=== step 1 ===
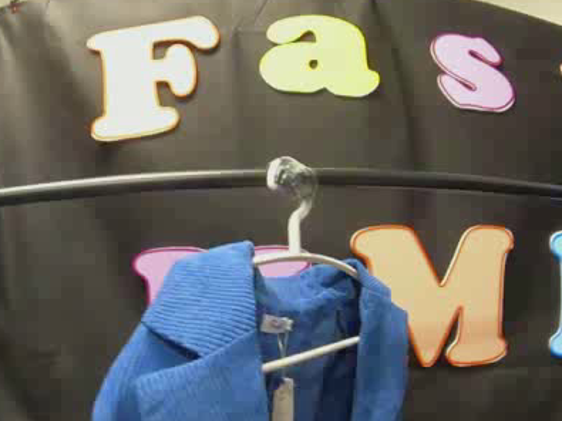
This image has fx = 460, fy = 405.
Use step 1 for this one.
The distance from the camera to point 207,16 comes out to 95.1 cm.
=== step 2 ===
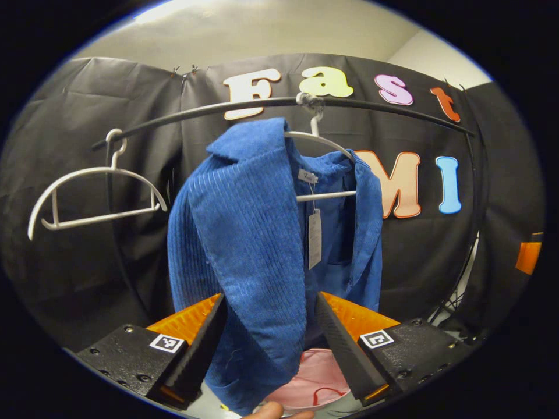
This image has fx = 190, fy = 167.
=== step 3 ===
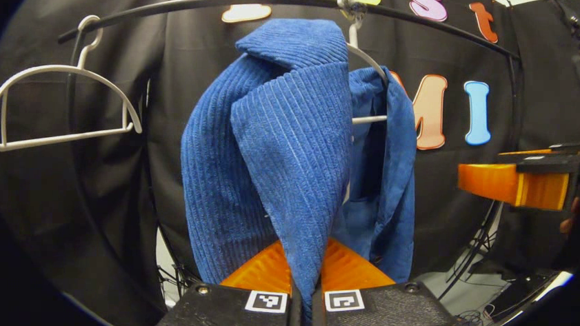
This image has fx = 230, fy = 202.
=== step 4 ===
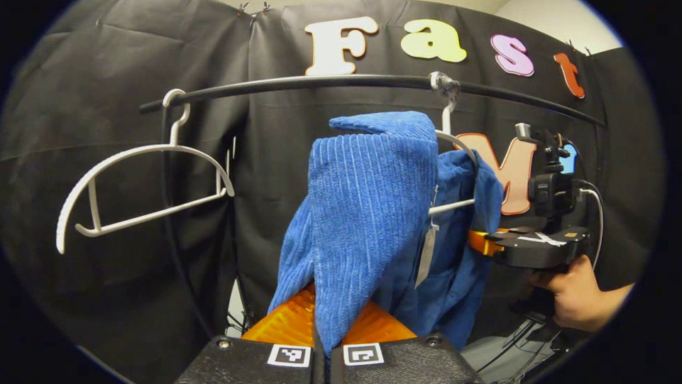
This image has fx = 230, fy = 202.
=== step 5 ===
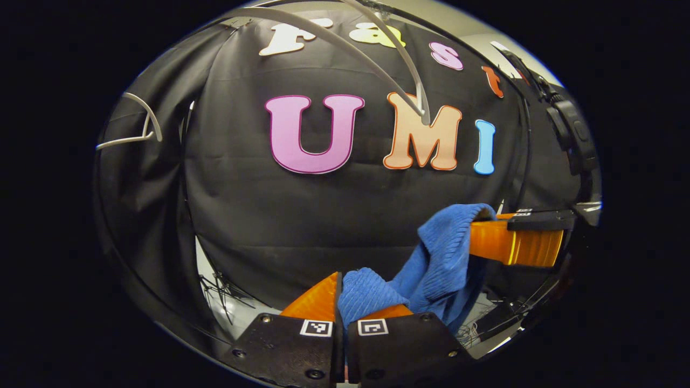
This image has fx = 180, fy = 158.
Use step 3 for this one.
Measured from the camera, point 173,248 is 77.2 cm away.
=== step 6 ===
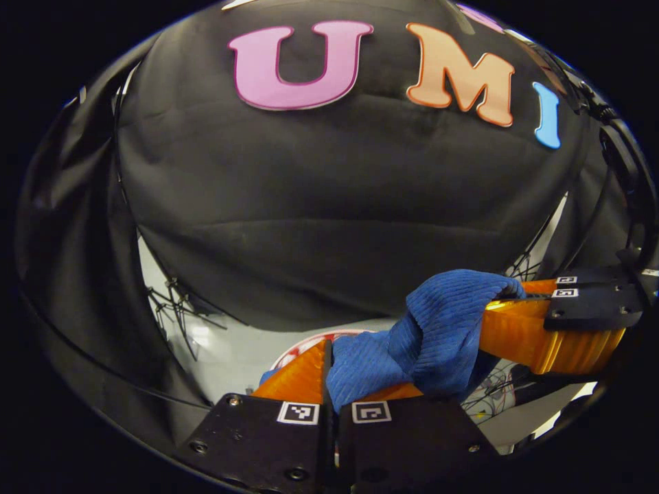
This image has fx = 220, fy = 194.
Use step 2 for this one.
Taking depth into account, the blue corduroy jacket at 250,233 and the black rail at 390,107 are 34.6 cm apart.
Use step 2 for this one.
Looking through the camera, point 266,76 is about 68.5 cm away.
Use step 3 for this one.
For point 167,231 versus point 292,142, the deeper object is point 167,231.
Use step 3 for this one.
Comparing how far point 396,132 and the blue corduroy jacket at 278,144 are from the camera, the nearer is the blue corduroy jacket at 278,144.
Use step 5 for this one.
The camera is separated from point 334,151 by 51.3 cm.
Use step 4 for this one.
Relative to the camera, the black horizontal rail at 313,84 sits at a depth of 23.7 cm.
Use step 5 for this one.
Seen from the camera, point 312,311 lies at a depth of 7.9 cm.
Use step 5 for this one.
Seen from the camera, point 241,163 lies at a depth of 48.0 cm.
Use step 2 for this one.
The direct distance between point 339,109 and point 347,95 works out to 10.6 cm.
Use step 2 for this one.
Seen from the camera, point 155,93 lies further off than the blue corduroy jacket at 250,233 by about 47.9 cm.
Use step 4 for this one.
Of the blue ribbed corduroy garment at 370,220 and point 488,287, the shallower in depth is the blue ribbed corduroy garment at 370,220.
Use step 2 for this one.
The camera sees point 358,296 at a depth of 32.3 cm.
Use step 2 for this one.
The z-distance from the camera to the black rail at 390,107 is 24.7 cm.
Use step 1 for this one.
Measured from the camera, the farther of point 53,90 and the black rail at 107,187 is point 53,90.
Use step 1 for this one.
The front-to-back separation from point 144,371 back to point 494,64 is 70.7 cm.
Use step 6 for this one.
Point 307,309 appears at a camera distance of 80.0 cm.
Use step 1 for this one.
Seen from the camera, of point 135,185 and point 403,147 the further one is point 403,147.
